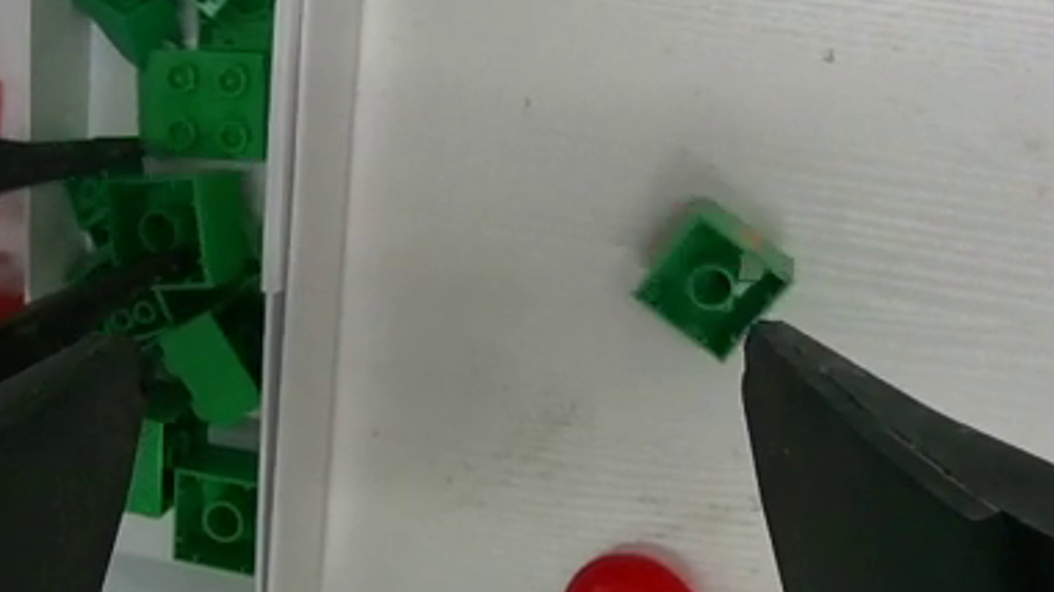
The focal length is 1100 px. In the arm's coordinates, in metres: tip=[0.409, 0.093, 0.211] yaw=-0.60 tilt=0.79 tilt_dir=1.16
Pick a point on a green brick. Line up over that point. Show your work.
Green brick: at (715, 278)
Spot straight below the gripper: (578, 212)
Offset right in the image ≈ 0.039 m
Offset up in the image ≈ -0.017 m
Image right, in the arm's axes = (cos(yaw), sin(yaw)) = (cos(-0.60), sin(-0.60)) = (0.825, -0.565)
Image up, in the arm's axes = (-sin(yaw), cos(yaw)) = (0.565, 0.825)
Move = offset right × image right + offset up × image up = 0.039 × (0.825, -0.565) + (-0.017) × (0.565, 0.825) = (0.023, -0.036) m
Target = tip + move = (0.409, 0.093) + (0.023, -0.036) = (0.432, 0.057) m
Distance to move = √(0.023² + (-0.036)²) = 0.043 m
Lined up before the move (within 0.02 m)? 0.043 ≥ 0.02, so no
